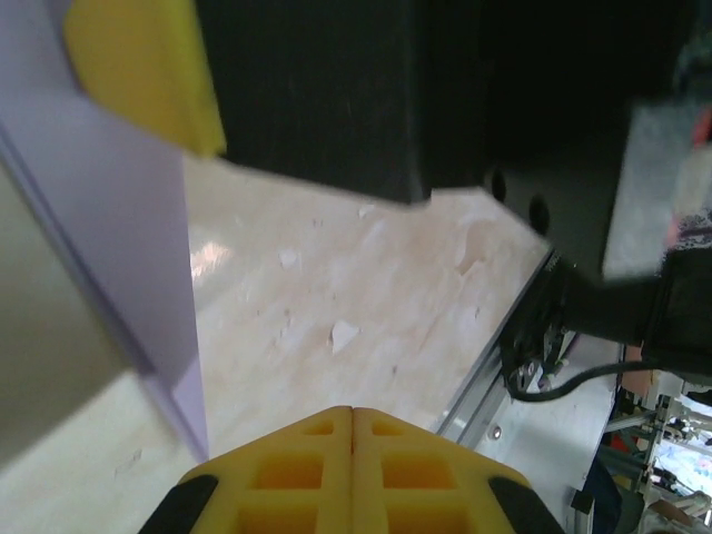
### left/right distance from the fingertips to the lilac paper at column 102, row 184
left: 5.3 centimetres

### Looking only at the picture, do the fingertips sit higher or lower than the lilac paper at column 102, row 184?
lower

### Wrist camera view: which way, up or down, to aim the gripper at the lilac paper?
up

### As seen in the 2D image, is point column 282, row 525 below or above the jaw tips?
below

